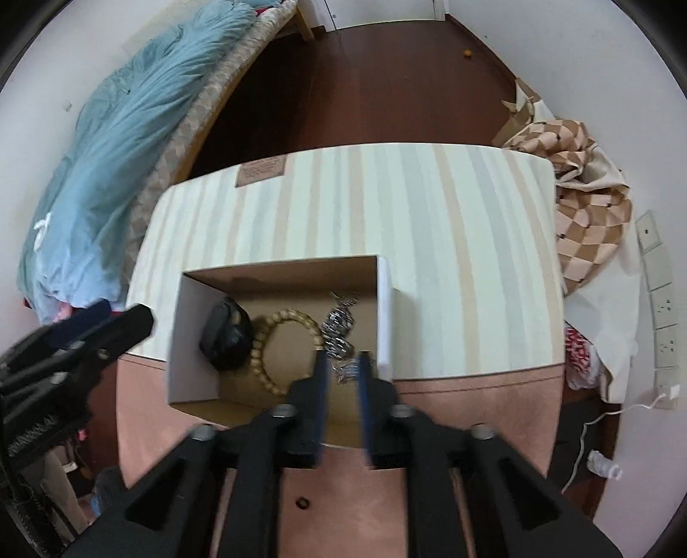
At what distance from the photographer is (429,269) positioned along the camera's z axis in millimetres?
223

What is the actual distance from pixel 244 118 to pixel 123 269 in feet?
3.754

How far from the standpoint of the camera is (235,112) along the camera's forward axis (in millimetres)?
1154

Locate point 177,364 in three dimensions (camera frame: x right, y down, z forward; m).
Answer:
(-0.143, 0.063, 0.193)

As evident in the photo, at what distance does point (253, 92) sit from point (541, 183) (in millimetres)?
1636

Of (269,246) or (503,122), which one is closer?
(269,246)

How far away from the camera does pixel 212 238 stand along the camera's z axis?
11.83 inches

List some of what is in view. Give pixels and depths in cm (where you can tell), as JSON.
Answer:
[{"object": "open cardboard box", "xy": [185, 335], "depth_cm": 20.4}, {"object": "silver chain", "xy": [339, 331]}, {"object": "striped table", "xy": [430, 215], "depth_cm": 23.6}, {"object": "wooden bead bracelet", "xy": [260, 348]}, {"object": "checkered cloth", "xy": [588, 215]}, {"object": "black wristband", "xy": [228, 339], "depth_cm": 21.0}]

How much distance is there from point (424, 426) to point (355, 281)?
0.486ft

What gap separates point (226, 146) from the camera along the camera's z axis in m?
1.063

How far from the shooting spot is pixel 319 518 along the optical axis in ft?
0.603

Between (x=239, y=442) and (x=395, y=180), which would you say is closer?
(x=239, y=442)

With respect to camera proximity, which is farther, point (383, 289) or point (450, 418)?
point (450, 418)

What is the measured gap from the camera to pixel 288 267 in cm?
18.9

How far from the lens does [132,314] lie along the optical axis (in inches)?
3.96

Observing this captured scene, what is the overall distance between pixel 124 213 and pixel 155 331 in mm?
259

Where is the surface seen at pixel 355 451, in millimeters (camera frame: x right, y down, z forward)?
(12, 137, 197)

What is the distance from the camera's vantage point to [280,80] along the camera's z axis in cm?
115.6
